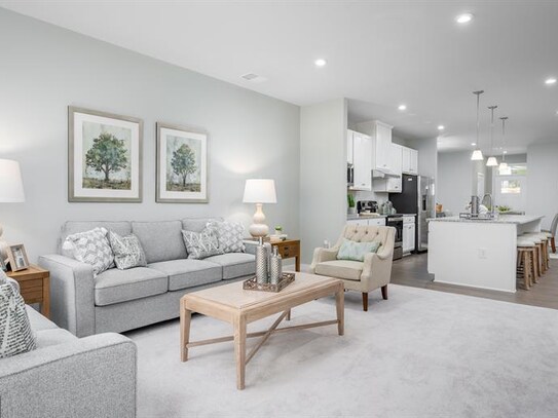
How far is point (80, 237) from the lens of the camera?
2.97 metres

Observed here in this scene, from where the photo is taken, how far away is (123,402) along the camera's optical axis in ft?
4.13

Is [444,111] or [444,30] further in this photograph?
[444,111]

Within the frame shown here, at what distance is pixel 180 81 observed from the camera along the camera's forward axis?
14.1ft

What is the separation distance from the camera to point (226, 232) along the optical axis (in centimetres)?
416

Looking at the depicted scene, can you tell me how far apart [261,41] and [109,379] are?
3.31 m

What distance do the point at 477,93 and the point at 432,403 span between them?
4684 mm

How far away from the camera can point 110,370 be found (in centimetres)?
122

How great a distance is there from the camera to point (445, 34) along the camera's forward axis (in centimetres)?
350

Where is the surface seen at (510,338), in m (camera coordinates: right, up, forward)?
(1.86, -1.04, 3.05)

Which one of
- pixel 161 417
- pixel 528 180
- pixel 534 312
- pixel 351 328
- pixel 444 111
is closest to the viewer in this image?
pixel 161 417

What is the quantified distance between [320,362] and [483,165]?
1229cm

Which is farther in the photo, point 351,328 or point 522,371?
point 351,328

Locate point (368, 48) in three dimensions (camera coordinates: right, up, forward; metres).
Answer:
(0.91, 1.64, 3.80)

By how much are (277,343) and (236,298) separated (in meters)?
0.66

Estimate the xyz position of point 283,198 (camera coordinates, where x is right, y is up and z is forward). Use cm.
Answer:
(6, 16, 577)

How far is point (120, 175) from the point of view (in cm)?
373

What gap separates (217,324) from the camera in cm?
329

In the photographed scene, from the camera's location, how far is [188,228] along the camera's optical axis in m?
4.08

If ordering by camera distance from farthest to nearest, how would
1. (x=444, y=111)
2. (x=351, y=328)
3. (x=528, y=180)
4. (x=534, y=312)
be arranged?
(x=528, y=180), (x=444, y=111), (x=534, y=312), (x=351, y=328)

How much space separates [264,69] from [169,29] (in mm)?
1337

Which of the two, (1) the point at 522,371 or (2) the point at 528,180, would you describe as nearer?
(1) the point at 522,371

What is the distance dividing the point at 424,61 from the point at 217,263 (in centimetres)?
315
